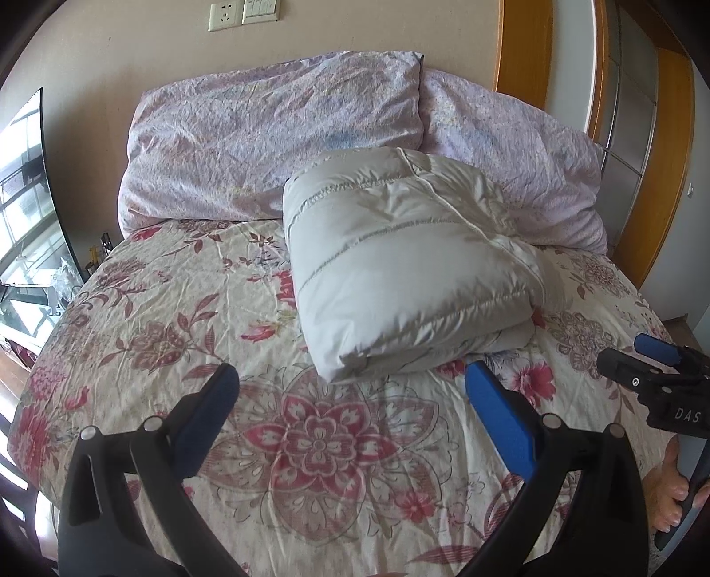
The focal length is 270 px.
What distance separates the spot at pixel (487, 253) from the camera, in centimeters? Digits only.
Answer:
20
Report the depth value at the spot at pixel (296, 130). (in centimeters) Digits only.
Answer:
41
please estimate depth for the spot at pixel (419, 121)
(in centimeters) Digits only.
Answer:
43
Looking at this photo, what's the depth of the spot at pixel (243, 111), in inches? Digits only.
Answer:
15
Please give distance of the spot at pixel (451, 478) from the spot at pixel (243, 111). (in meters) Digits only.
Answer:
0.59
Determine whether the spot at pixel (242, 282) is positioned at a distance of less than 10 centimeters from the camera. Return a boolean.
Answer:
False
